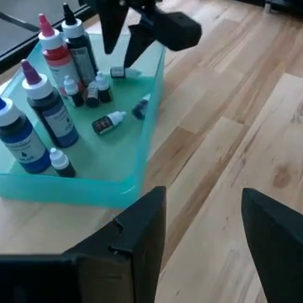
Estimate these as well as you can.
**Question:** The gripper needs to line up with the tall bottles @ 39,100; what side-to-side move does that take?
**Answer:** For the tall bottles @ 39,100: 16.5 cm left.

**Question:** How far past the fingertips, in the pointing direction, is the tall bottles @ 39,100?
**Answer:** 19.4 cm.

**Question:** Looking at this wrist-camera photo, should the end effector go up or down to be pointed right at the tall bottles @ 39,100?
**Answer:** Up, in the image.

